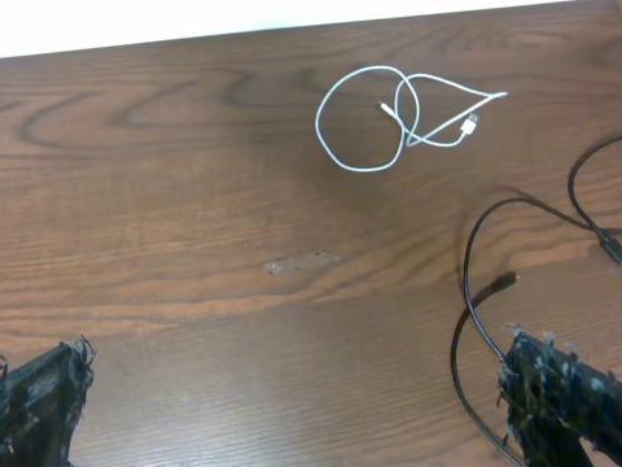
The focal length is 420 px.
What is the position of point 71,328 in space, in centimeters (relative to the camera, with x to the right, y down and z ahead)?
(-24.3, 9.7, 40.9)

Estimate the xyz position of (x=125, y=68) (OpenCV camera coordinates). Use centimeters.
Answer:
(-22.8, -20.2, 49.7)

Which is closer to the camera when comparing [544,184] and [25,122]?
[25,122]

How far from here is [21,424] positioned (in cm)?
6.6

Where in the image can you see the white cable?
(319,123)

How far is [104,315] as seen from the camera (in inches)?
16.39

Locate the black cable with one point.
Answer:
(467,265)

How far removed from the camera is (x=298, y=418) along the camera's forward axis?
413mm

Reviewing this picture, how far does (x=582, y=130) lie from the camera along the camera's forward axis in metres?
0.55

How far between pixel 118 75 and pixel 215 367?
1.190 feet

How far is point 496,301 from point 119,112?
0.48 m

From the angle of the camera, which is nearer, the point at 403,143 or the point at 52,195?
the point at 52,195

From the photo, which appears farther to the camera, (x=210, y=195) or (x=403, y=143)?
(x=403, y=143)

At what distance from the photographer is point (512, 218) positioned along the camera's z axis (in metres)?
0.50

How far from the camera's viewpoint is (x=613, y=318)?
1.582ft

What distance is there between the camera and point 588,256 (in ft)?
1.64

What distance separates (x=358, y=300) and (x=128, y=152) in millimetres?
307

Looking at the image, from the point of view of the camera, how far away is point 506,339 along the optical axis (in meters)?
0.46

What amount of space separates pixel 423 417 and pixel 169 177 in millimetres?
370
